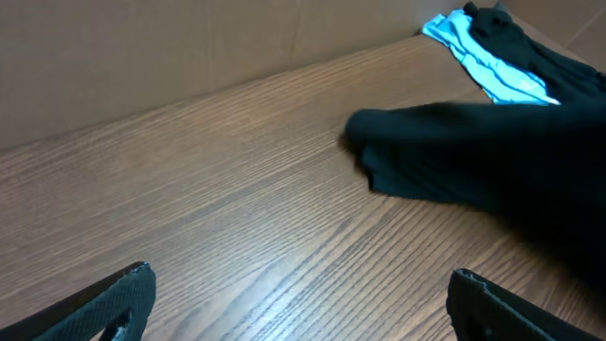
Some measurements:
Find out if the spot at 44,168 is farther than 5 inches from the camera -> yes
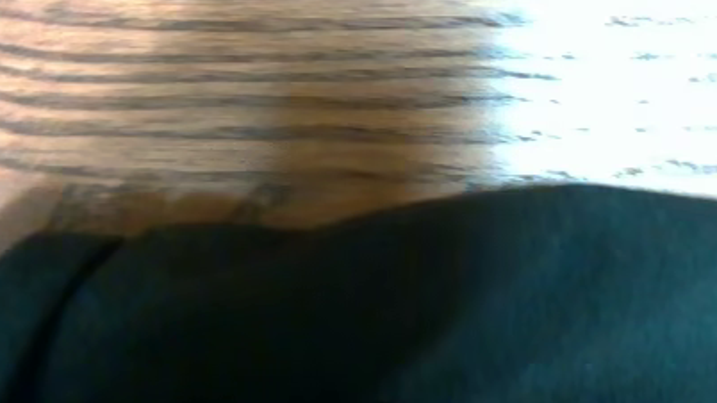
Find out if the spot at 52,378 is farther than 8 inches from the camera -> no
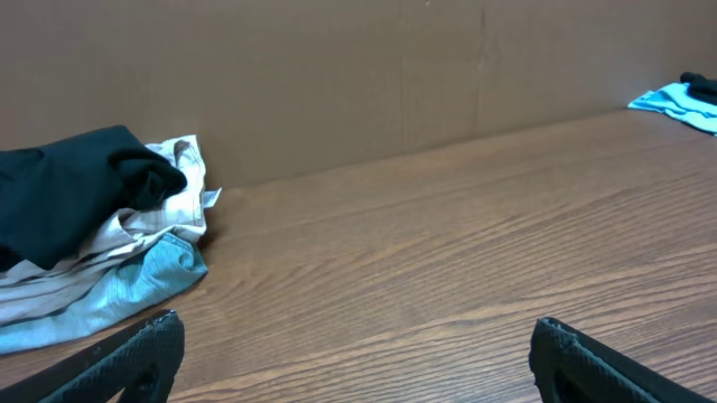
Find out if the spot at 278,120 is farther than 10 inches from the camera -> yes
